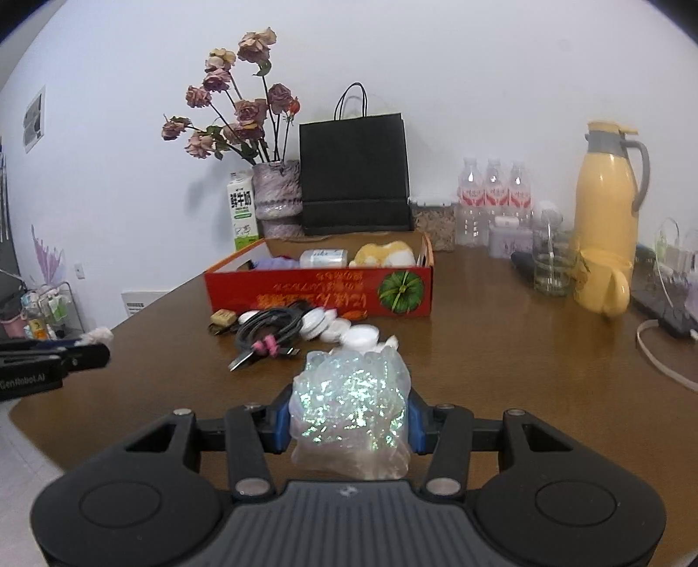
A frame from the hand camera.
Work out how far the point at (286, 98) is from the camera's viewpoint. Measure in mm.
About 591 millimeters.
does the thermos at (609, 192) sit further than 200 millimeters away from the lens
Yes.
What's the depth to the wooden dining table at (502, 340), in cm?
About 35.1 centimeters.
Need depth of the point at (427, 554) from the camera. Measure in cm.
About 3.9 centimeters.
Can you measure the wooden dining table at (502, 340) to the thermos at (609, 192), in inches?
About 14.3 inches.
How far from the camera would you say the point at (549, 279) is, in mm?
About 456 millimeters.
